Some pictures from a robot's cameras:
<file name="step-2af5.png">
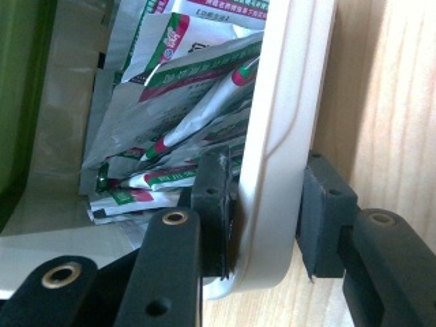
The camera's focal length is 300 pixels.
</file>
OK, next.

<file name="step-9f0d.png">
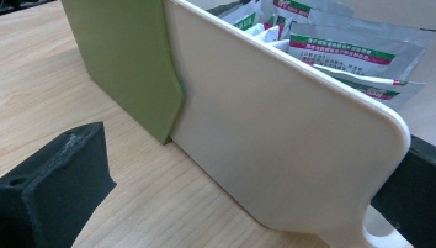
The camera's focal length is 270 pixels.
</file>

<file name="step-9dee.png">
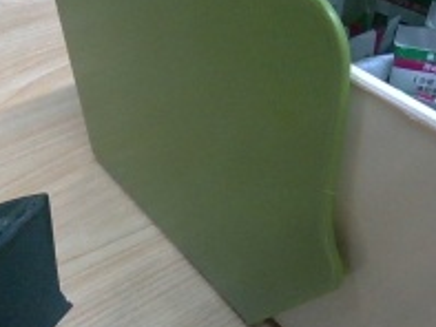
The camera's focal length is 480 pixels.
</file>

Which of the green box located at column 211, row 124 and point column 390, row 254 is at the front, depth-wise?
point column 390, row 254
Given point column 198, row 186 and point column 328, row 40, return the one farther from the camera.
point column 198, row 186
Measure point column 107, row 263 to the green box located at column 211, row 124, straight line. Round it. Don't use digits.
nine centimetres
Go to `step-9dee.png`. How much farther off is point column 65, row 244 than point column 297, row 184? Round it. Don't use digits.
nine centimetres
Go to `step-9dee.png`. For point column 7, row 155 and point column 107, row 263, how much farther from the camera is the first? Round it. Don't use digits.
five centimetres
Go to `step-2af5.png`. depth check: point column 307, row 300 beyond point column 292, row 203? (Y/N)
Y
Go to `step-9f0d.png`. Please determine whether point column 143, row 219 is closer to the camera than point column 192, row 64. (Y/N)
N
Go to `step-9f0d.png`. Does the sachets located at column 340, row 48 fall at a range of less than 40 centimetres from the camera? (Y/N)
Y
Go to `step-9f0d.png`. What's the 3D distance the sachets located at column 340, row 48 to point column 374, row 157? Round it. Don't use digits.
ten centimetres
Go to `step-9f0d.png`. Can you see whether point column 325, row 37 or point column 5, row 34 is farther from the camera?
point column 5, row 34
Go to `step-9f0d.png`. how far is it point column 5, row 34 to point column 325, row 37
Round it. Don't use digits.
thirty-six centimetres
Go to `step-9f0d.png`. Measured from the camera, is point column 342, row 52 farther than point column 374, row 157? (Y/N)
Y
